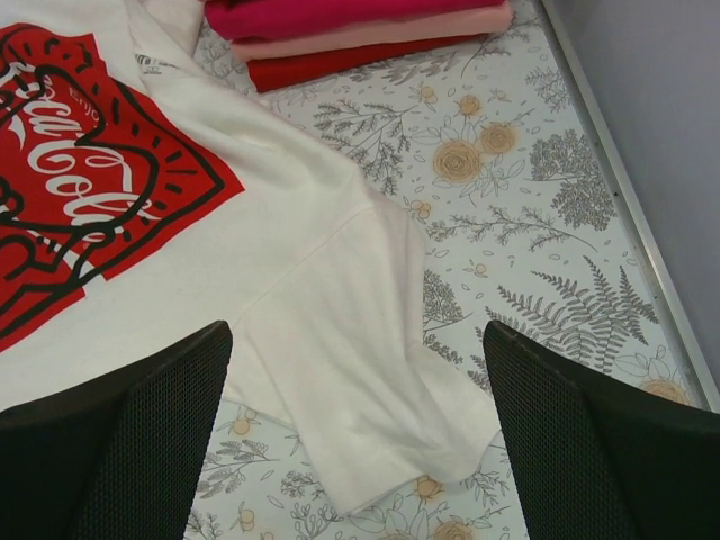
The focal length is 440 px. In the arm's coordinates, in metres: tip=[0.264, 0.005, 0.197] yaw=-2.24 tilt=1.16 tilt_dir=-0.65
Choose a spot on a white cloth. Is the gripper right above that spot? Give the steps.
White cloth: at (308, 261)
Going straight down, the gripper lands at: (372, 370)
Error right in the picture ≈ -0.050 m
Error up in the picture ≈ 0.084 m
Picture right, in the arm's axes = (cos(yaw), sin(yaw)) = (cos(-2.24), sin(-2.24)) = (-0.620, -0.784)
Picture up, in the arm's axes = (-sin(yaw), cos(yaw)) = (0.784, -0.620)
Move = error right × picture right + error up × picture up = -0.050 × (-0.620, -0.784) + 0.084 × (0.784, -0.620) = (0.097, -0.013) m
Target = tip + move = (0.264, 0.005) + (0.097, -0.013) = (0.361, -0.008) m
Length of the move = √(0.097² + (-0.013)²) = 0.098 m
Lined up (within 0.02 m)? 0.098 ≥ 0.02, so no
